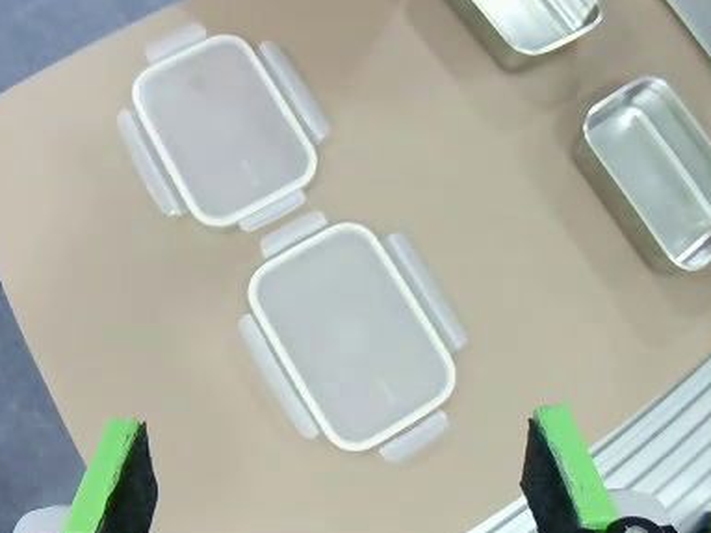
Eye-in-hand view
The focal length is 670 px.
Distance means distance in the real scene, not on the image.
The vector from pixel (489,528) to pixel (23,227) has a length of 23 in.
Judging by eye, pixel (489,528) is 28 in from the camera.
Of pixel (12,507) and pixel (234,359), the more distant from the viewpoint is pixel (12,507).
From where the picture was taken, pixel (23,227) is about 23 in away.
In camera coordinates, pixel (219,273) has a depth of 24 in.
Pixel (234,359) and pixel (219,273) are 3 in apart.
